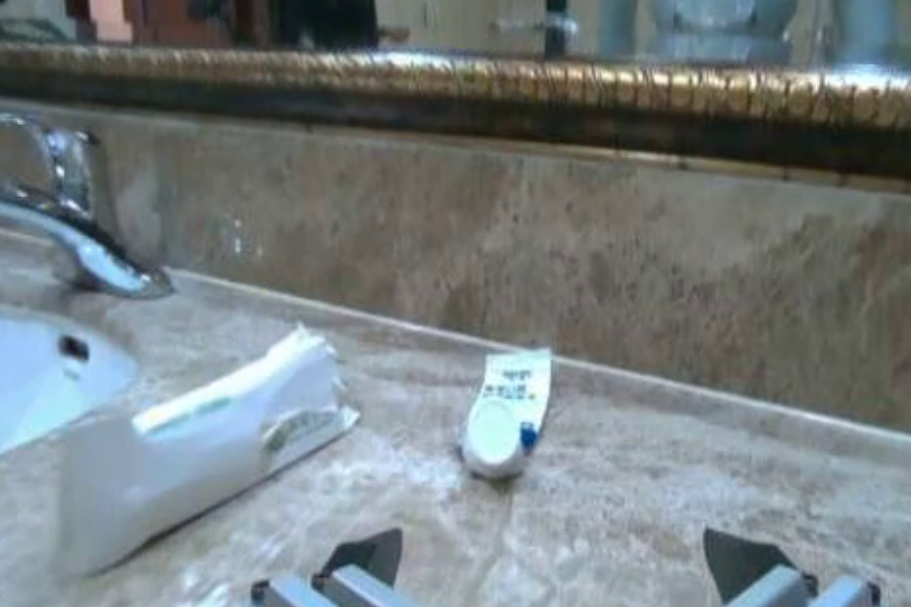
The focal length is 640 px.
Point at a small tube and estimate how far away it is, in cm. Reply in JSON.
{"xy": [505, 413], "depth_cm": 35.0}
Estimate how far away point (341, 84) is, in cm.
55.8
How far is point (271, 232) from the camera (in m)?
0.62
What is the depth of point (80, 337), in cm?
59.5
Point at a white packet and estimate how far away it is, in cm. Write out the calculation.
Pixel: (185, 440)
Opposite edges: (56, 514), (336, 387)
Size in pixels = sqrt((336 - 56)^2 + (514 - 387)^2) = 307 px
Real size ≈ 15.3 cm
Depth = focal length * real size / size in pixels = 640 * 15.3 / 307 = 31.9 cm
